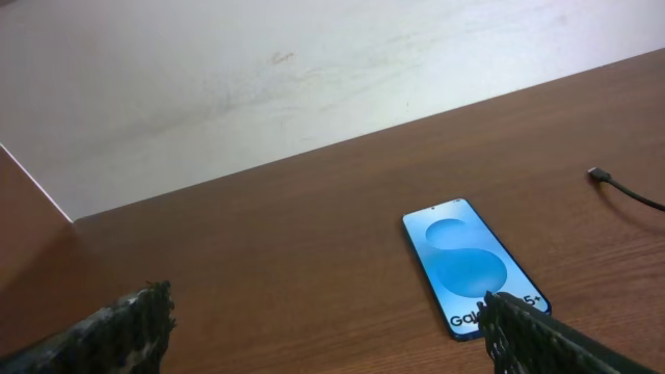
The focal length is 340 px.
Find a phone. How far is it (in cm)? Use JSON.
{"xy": [472, 268], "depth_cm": 29.2}
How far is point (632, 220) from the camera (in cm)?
29.6
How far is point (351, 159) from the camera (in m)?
0.555
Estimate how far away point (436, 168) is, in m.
0.457
